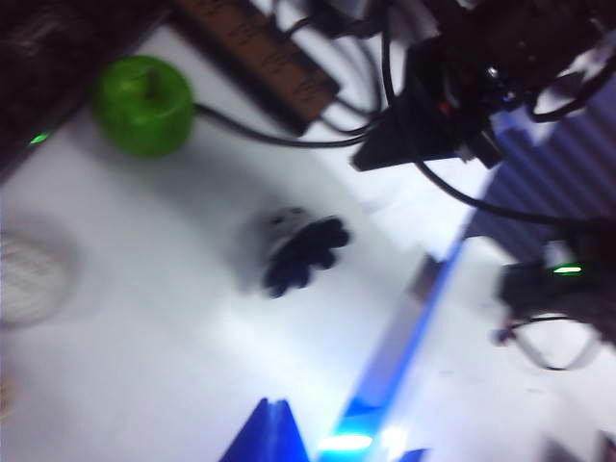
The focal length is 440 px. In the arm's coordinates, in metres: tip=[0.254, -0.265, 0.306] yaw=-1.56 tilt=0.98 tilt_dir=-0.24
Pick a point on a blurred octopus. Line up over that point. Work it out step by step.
Blurred octopus: pixel (294, 251)
Where the gripper would land: (166, 422)
Gap right in the picture ≈ 0.079 m
Gap up in the picture ≈ 0.138 m
Picture right, in the arm's axes = (cos(yaw), sin(yaw)) = (cos(-1.56), sin(-1.56)) = (0.011, -1.000)
Picture up, in the arm's axes = (-sin(yaw), cos(yaw)) = (1.000, 0.011)
Move = gap right × picture right + gap up × picture up = 0.079 × (0.011, -1.000) + 0.138 × (1.000, 0.011) = (0.139, -0.077) m
New position = tip + move = (0.254, -0.265) + (0.139, -0.077) = (0.393, -0.342) m
Length of the move = √(0.139² + (-0.077)²) = 0.159 m
Already lined up (within 0.02 m)? 0.159 ≥ 0.02, so no
